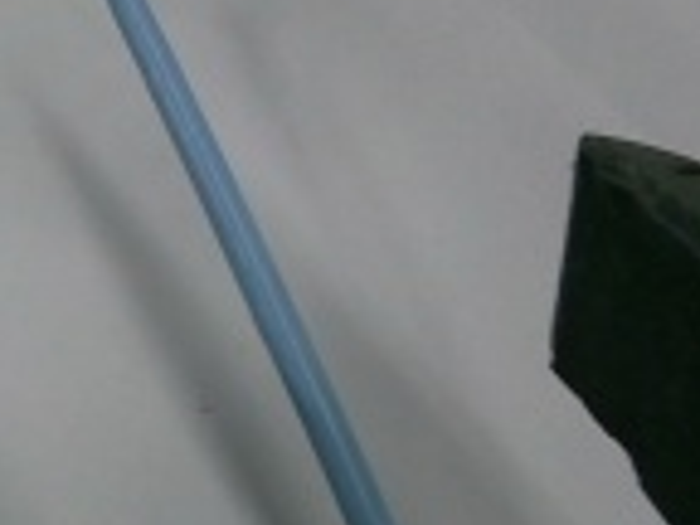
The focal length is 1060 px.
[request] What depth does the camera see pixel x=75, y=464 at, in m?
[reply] roughly 0.129 metres
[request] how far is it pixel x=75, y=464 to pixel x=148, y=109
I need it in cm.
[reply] roughly 5.1 centimetres
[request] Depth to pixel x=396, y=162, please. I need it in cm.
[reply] roughly 15.1 centimetres
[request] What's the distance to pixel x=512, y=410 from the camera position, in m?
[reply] roughly 0.140 metres
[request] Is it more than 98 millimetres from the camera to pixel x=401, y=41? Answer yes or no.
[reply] yes
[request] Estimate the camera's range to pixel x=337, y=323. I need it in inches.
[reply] roughly 5.5 inches
